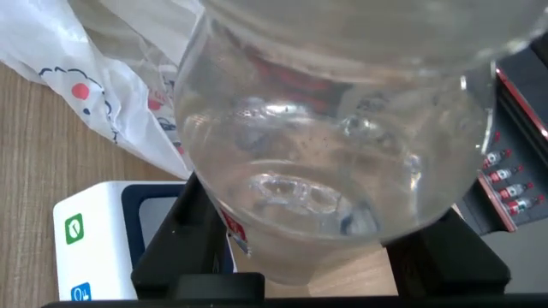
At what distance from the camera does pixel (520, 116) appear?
about 45.8 inches

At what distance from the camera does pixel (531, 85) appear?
about 45.6 inches

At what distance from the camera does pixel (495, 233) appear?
about 47.4 inches

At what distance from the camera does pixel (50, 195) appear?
about 8.2 inches

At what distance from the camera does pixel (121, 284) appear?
about 6.7 inches

